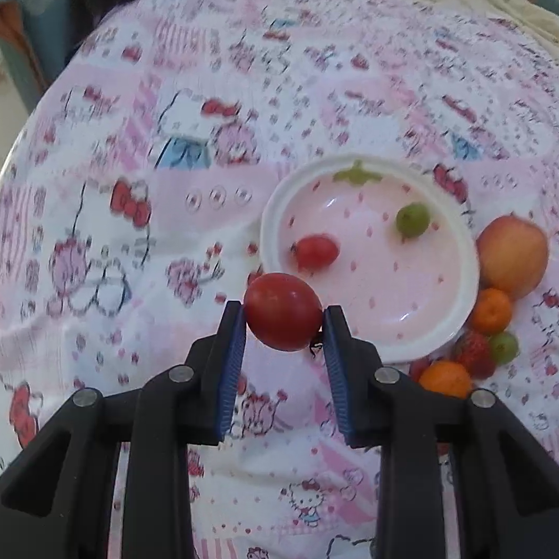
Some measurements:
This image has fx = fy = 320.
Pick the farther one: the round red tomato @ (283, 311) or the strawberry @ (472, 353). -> The strawberry.
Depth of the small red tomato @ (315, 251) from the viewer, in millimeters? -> 257 millimeters.
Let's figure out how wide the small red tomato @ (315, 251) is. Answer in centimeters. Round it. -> 4 centimeters.
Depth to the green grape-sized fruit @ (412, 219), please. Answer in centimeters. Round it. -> 28 centimeters.
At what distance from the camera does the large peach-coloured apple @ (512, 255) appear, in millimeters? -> 229 millimeters.
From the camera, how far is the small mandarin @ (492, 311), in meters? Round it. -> 0.23 meters.
